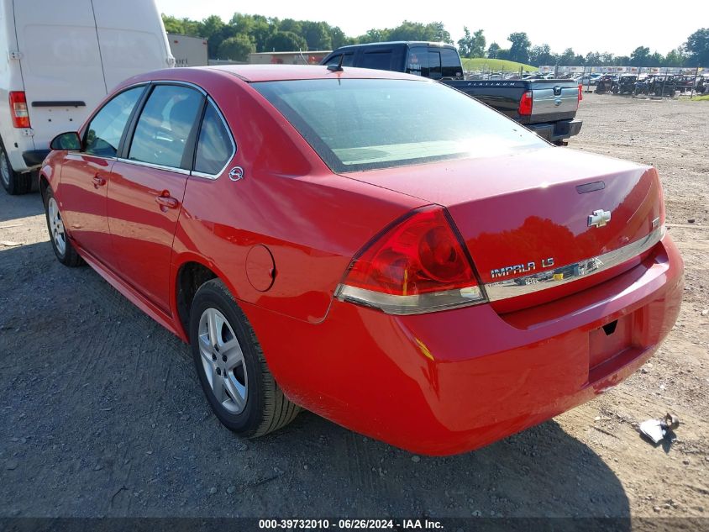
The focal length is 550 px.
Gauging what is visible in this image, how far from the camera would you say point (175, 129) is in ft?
9.88

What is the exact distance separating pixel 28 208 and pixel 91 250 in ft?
12.8

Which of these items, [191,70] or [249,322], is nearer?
[249,322]

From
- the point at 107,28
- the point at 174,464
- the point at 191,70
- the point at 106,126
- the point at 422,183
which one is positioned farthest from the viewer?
the point at 107,28

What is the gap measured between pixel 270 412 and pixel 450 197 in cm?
125

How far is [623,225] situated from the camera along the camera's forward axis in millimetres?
2224

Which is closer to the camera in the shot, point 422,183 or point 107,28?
point 422,183

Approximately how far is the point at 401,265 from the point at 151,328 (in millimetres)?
2669

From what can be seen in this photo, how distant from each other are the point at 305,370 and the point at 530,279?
890 millimetres

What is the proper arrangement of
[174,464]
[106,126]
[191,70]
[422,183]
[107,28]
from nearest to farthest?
[422,183] < [174,464] < [191,70] < [106,126] < [107,28]

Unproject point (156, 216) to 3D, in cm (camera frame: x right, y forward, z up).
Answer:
(-105, 293, 26)

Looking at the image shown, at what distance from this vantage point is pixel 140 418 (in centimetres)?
288

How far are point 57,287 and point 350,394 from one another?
3609 millimetres

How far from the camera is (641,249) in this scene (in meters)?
2.36

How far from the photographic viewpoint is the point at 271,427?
2.52 m

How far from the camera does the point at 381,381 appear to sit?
1849 millimetres

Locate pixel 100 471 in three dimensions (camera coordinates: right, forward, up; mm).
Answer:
(-1145, 2497, -923)

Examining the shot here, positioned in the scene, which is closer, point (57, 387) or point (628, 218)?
point (628, 218)

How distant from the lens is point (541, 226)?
1.95 metres

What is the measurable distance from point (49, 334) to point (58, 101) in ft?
15.6

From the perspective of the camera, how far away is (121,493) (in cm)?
236

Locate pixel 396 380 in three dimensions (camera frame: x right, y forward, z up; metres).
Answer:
(0.14, 1.81, -0.37)

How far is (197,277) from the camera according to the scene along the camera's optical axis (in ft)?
9.74
